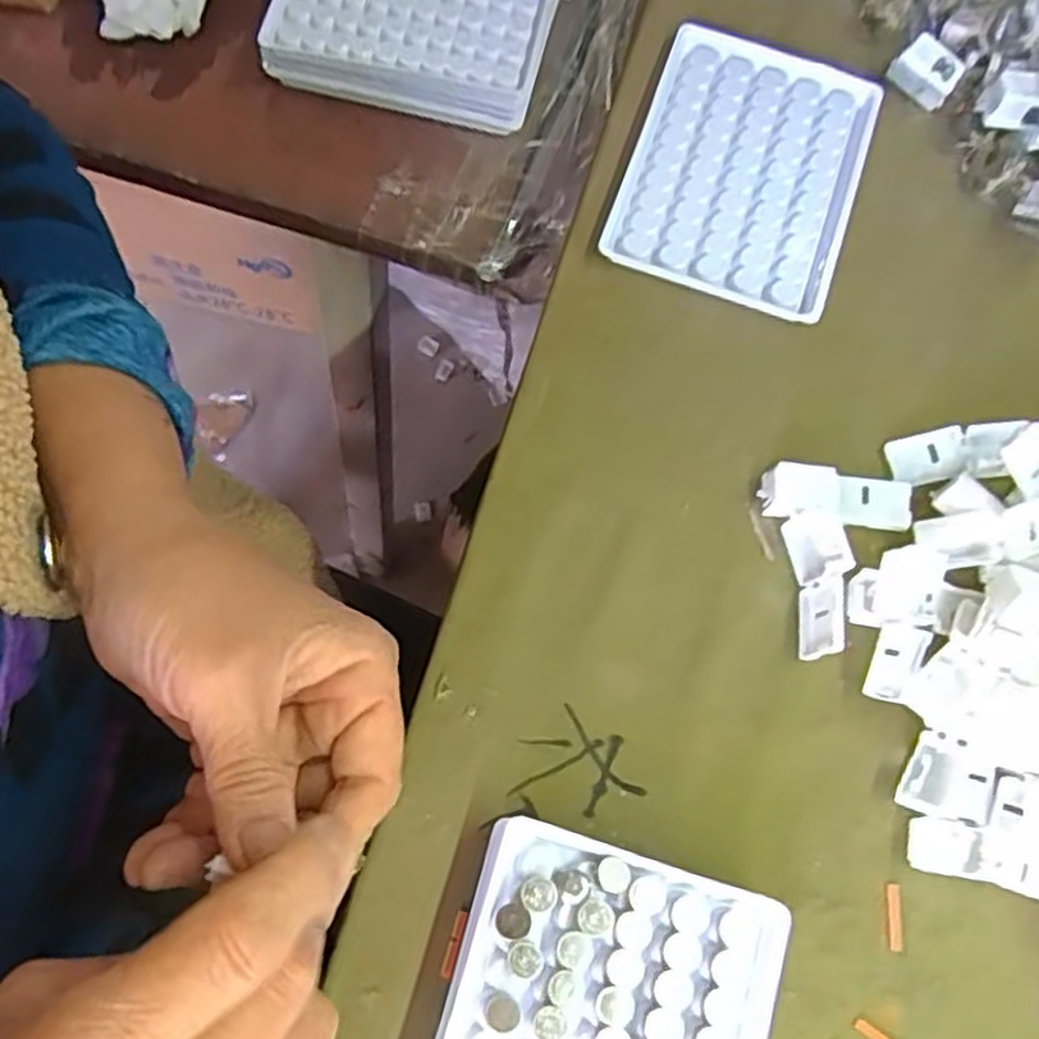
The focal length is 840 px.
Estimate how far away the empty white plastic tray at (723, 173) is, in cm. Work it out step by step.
Edges: (780, 49), (699, 293)
Real size ≈ 10.9 cm
Size in the image = √((780 - 699)² + (293 - 49)²) = 257 px
Distance = focal length · real size / size in the image = 840 · 10.9 / 257 = 35.6 cm
